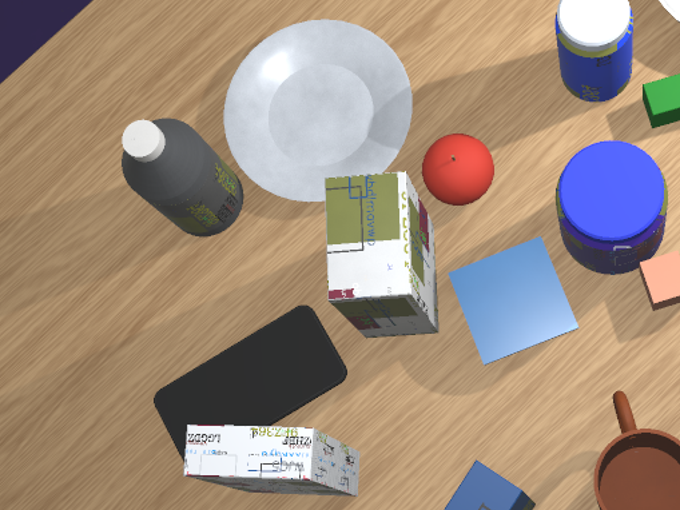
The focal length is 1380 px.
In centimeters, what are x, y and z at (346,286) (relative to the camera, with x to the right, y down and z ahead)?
(0.5, 2.3, 101.2)

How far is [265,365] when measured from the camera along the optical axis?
1.170m

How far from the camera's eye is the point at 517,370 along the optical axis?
1.135 metres

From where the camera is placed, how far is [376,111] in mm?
1207

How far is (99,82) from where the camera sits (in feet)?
4.173

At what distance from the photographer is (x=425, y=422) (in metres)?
1.140

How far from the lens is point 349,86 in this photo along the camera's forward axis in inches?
47.97

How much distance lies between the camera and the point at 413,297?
1.012 m

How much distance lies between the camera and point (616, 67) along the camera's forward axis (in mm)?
1102

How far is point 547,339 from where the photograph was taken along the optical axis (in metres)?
1.132
